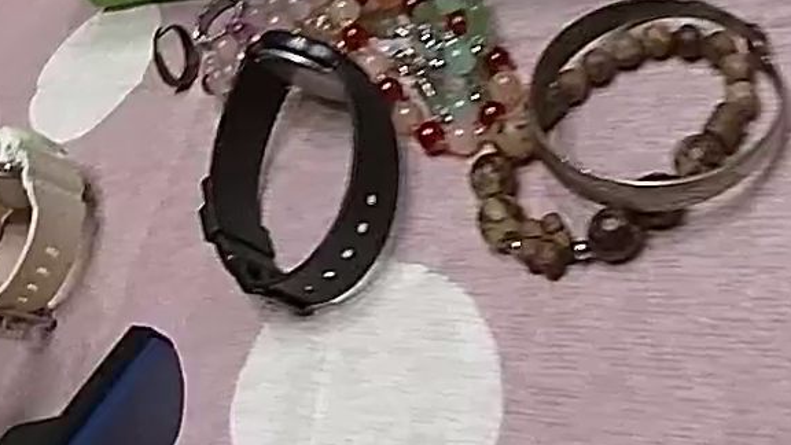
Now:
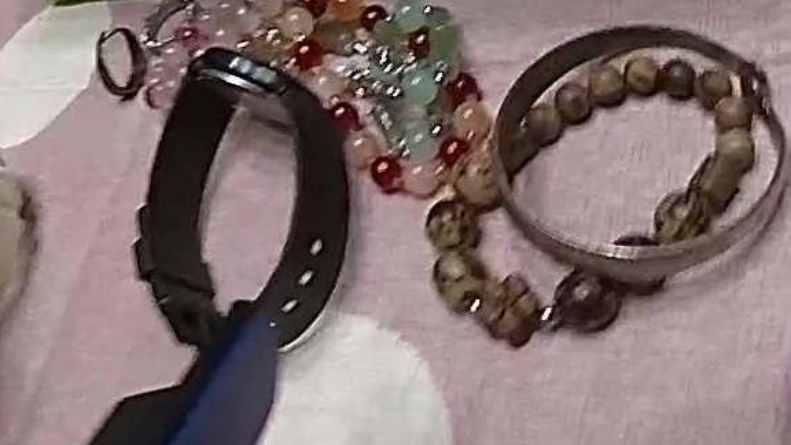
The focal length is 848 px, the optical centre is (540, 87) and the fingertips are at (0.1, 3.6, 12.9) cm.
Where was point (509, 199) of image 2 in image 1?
[545, 149]
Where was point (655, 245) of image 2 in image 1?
[676, 179]
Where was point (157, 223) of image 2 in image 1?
[221, 189]
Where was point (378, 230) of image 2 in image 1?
[425, 187]
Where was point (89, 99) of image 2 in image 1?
[145, 92]
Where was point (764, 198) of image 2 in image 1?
[768, 138]
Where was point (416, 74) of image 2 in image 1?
[456, 48]
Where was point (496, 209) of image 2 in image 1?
[532, 162]
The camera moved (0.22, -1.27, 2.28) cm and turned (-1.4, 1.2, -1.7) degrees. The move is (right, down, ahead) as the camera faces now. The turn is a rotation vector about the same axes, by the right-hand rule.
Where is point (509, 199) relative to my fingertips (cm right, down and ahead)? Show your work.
In image 1: (545, 149)
Lens distortion: small
Without the rotation = (545, 149) rotated by (1.4, -1.2, 1.7) degrees = (526, 128)
Parallax in y = 128 - 199 = -71 px
Pixels from centre = 128 - 87 = 41 px
Depth = (focal length * move down - pixels from centre * move ahead) / parallax = (848 * (-1.27) - 41 * 2.28) / (-71) = (-1076.96 - 93.48) / (-71) = -1170.44 / (-71) = 16.5 cm
Right of the camera = (x - centre x) * depth / focal length = (509 - 540) * 16.5 / 848 = -0.6 cm
Down from the camera = (y - centre y) * depth / focal length = (199 - 87) * 16.5 / 848 = 2.2 cm
From the fingertips = (right, down, depth) - fingertips = (-0.6, 2.2, 16.5) - (0.1, 3.6, 12.9) = (-0.7, -1.4, 3.6) cm
If I closed now, would that point be between the fingertips? no
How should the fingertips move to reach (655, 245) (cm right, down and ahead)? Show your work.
In image 1: (676, 179)
Lens distortion: small
Without the rotation = (676, 179) rotated by (1.4, -1.2, 1.7) degrees = (655, 162)
Parallax in y = 162 - 245 = -83 px
Pixels from centre = 162 - 87 = 75 px
Depth = (focal length * move down - pixels from centre * move ahead) / parallax = (848 * (-1.27) - 75 * 2.28) / (-83) = (-1076.96 - 171) / (-83) = -1247.96 / (-83) = 15.0 cm
Right of the camera = (x - centre x) * depth / focal length = (655 - 540) * 15.0 / 848 = 2.0 cm
Down from the camera = (y - centre y) * depth / focal length = (245 - 87) * 15.0 / 848 = 2.8 cm
From the fingertips = (right, down, depth) - fingertips = (2.0, 2.8, 15.0) - (0.1, 3.6, 12.9) = (1.9, -0.8, 2.1) cm
If I closed now, would that point be between the fingertips? no
